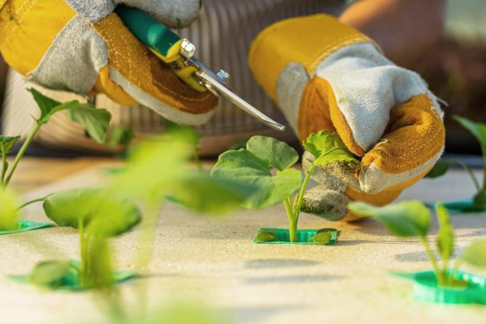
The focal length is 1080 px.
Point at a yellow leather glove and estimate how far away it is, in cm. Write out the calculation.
Location: (350, 109)
Endpoints: (279, 22), (410, 184)
Size in pixels = √((410 − 279)² + (184 − 22)²) = 208 px
Real size ≈ 15.7 cm
Distance = focal length × real size / size in pixels = 1080 × 15.7 / 208 = 81.5 cm
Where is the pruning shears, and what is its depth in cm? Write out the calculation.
Location: (186, 60)
Endpoints: (117, 7), (284, 130)
Size in pixels = √((284 − 117)² + (130 − 7)²) = 207 px
Real size ≈ 15.6 cm
Distance = focal length × real size / size in pixels = 1080 × 15.6 / 207 = 81.4 cm
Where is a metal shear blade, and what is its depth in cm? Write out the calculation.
Location: (223, 86)
Endpoints: (181, 49), (283, 130)
Size in pixels = √((283 − 181)² + (130 − 49)²) = 130 px
Real size ≈ 9.7 cm
Distance = focal length × real size / size in pixels = 1080 × 9.7 / 130 = 80.6 cm
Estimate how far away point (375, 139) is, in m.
0.77
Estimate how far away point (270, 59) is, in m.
0.91
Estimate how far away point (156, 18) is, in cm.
85.8
